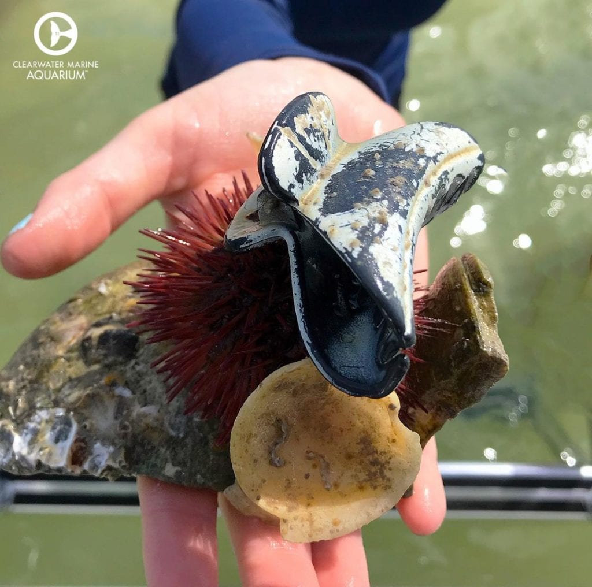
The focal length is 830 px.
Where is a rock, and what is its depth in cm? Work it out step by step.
Location: (455, 346)
Endpoints: (423, 444), (476, 258)
Size in pixels = √((476 - 423)² + (444 - 258)²) = 193 px
Real size ≈ 4.8 cm
Distance = focal length · real size / size in pixels = 830 · 4.8 / 193 = 20.6 cm
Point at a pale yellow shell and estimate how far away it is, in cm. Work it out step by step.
Location: (319, 455)
Endpoints: (232, 434), (414, 478)
Size in pixels = √((414 - 232)² + (478 - 434)²) = 187 px
Real size ≈ 4.6 cm
Distance = focal length · real size / size in pixels = 830 · 4.6 / 187 = 20.4 cm
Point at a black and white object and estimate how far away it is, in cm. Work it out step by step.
Location: (353, 231)
Endpoints: (329, 101), (351, 393)
Size in pixels = √((351 - 329)² + (393 - 101)²) = 293 px
Real size ≈ 5.9 cm
Distance = focal length · real size / size in pixels = 830 · 5.9 / 293 = 16.7 cm
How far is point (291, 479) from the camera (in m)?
0.207
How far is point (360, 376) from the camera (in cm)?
17.1
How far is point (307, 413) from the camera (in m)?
0.205
